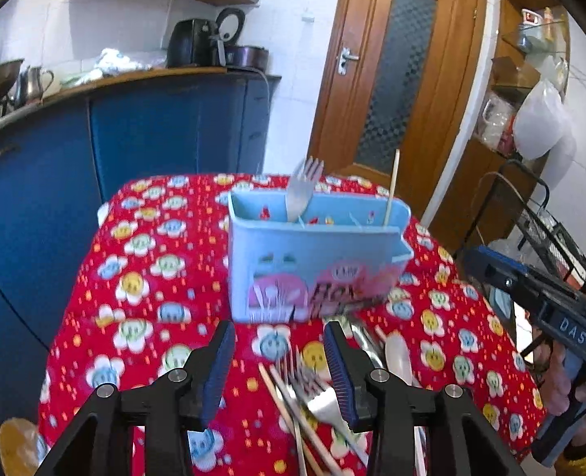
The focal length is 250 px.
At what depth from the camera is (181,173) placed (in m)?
0.87

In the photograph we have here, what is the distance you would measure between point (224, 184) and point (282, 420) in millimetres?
389

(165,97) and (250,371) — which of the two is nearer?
(250,371)

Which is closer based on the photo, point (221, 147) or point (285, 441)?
point (285, 441)

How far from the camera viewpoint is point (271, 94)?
1.42m

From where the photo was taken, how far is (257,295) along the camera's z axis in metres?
0.21

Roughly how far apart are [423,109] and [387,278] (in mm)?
1425

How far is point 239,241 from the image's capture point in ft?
0.60

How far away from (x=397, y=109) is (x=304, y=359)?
150.3 centimetres

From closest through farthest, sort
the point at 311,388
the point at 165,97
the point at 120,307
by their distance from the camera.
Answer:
the point at 311,388, the point at 120,307, the point at 165,97

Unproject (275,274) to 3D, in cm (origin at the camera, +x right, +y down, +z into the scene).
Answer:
(-1.4, 2.9, 20.2)

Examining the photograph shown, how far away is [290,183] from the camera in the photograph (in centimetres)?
22.4

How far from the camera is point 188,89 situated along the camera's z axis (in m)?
0.71

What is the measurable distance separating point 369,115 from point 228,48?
2.947 feet

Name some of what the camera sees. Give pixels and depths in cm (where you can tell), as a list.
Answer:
- loose fork [320, 399]: 17.3 cm
- light-blue utensil caddy [312, 260]: 20.3 cm
- single wooden chopstick [392, 186]
- red flowered tablecloth [140, 293]: 23.1 cm

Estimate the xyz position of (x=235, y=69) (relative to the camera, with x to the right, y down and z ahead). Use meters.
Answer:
(-0.282, -0.886, 1.085)

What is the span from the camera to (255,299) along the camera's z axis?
0.703ft

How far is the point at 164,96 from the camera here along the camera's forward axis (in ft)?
2.04
